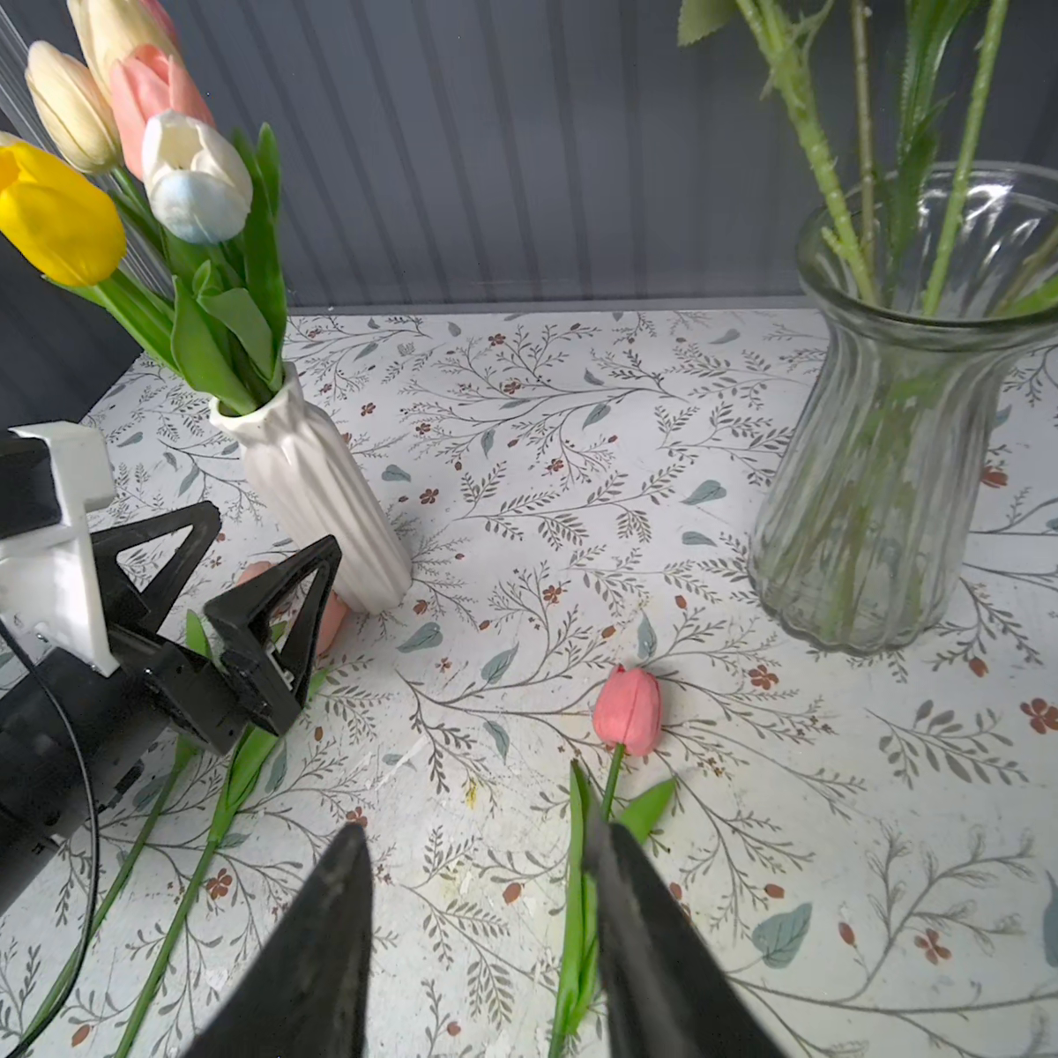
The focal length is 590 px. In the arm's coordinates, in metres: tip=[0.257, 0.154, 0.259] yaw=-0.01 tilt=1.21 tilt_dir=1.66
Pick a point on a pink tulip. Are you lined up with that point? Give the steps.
Pink tulip: pixel (153, 85)
Going straight down, the gripper lands at: (624, 1013)
Offset right in the picture ≈ -0.099 m
Offset up in the picture ≈ 0.205 m
Picture right, in the arm's axes = (cos(yaw), sin(yaw)) = (cos(-0.01), sin(-0.01)) = (1.000, -0.010)
Picture up, in the arm's axes = (-sin(yaw), cos(yaw)) = (0.010, 1.000)
Move = offset right × picture right + offset up × picture up = -0.099 × (1.000, -0.010) + 0.205 × (0.010, 1.000) = (-0.097, 0.206) m
Target = tip + move = (0.257, 0.154) + (-0.097, 0.206) = (0.160, 0.360) m
Length of the move = √((-0.097)² + 0.206²) = 0.228 m
Lined up (within 0.02 m)? 0.228 ≥ 0.02, so no
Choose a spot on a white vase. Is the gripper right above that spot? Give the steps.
White vase: pixel (306, 479)
Going straight down, the gripper lands at: (624, 1013)
Offset right in the picture ≈ -0.138 m
Offset up in the picture ≈ 0.216 m
Picture right, in the arm's axes = (cos(yaw), sin(yaw)) = (cos(-0.01), sin(-0.01)) = (1.000, -0.010)
Picture up, in the arm's axes = (-sin(yaw), cos(yaw)) = (0.010, 1.000)
Move = offset right × picture right + offset up × picture up = -0.138 × (1.000, -0.010) + 0.216 × (0.010, 1.000) = (-0.136, 0.217) m
Target = tip + move = (0.257, 0.154) + (-0.136, 0.217) = (0.121, 0.371) m
Length of the move = √((-0.136)² + 0.217²) = 0.256 m
Lined up (within 0.02 m)? 0.256 ≥ 0.02, so no
